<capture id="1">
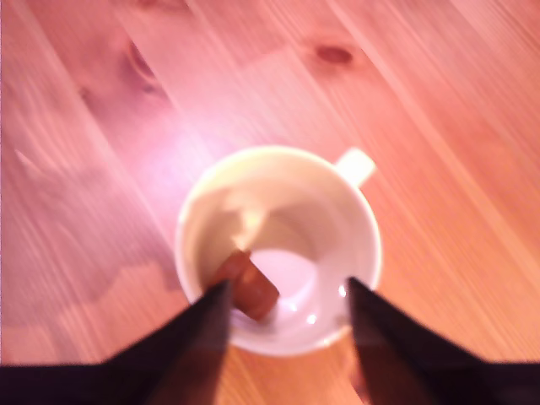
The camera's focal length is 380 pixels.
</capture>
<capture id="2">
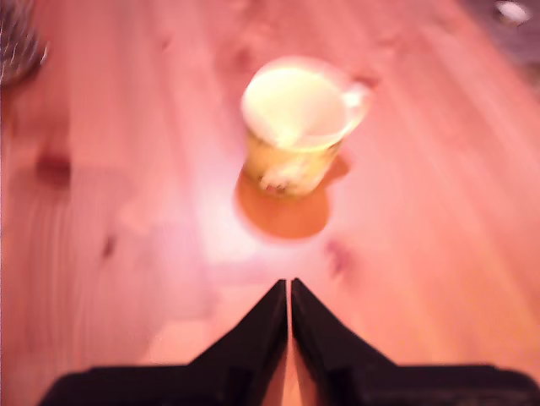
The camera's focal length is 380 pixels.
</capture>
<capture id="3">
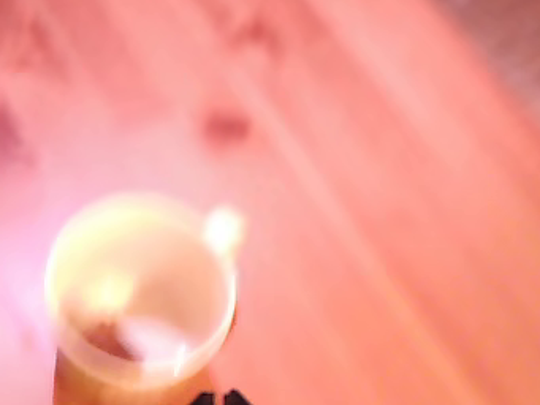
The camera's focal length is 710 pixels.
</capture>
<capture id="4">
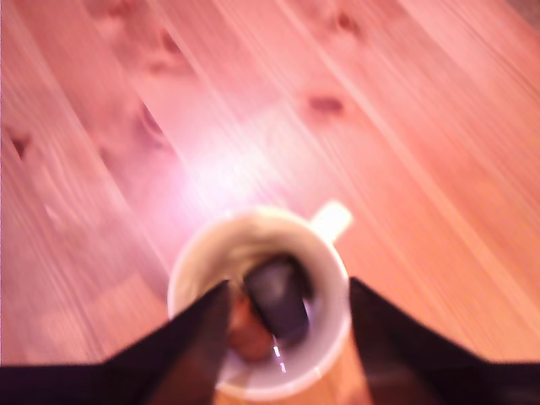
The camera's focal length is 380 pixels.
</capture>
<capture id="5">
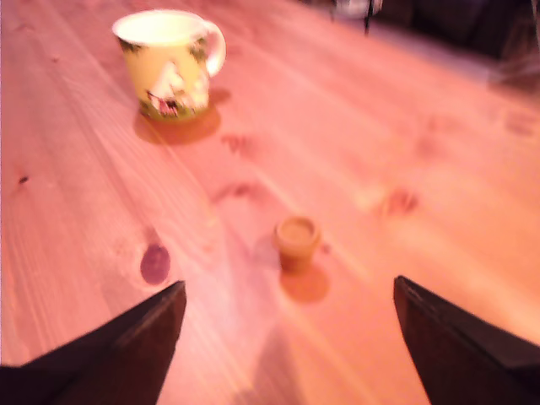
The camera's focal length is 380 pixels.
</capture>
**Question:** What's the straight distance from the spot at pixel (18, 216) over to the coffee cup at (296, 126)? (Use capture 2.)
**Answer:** Roughly 22.2 cm.

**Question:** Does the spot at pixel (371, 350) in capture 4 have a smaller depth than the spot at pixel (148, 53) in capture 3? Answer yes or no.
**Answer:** Yes.

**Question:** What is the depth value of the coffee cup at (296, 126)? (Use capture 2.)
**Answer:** Roughly 30.9 cm.

